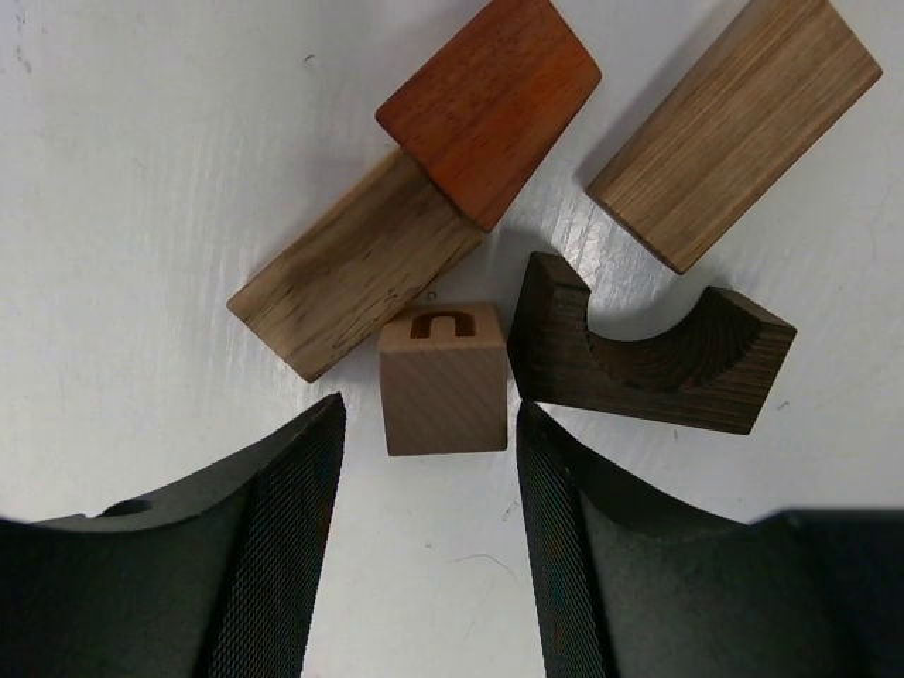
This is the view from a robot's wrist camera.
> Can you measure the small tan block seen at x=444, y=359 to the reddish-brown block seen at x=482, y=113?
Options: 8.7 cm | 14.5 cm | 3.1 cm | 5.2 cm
5.2 cm
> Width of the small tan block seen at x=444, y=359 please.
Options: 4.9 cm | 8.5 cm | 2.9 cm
2.9 cm
